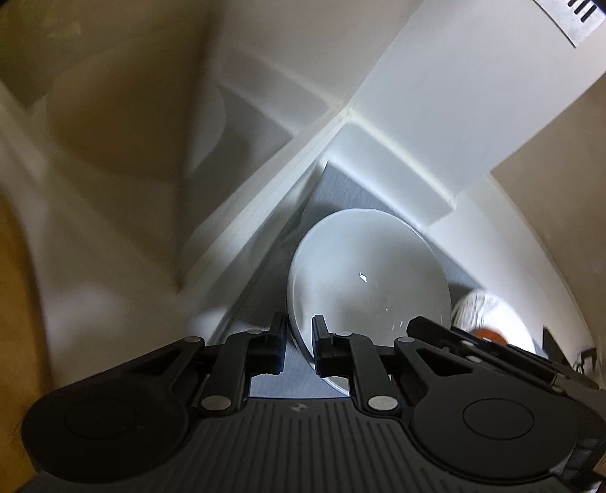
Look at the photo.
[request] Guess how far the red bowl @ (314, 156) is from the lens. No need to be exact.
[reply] This image doesn't seem to have a red bowl in it.
